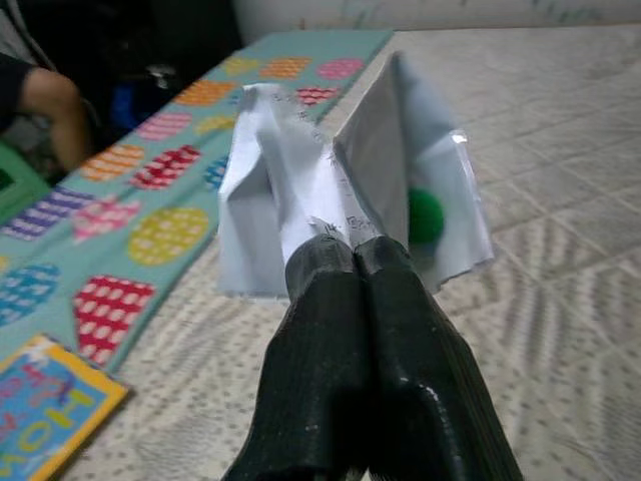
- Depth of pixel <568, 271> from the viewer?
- It's about 18.9 inches away.
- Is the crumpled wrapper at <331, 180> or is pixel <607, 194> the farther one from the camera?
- It would be pixel <607, 194>.
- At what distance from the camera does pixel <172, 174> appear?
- Roughly 31.7 inches.
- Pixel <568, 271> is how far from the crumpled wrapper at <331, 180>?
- Close to 18.2 inches.
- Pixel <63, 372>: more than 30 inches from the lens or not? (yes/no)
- No
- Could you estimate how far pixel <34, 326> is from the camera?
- That's 22.0 inches.
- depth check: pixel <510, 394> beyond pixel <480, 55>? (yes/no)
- No
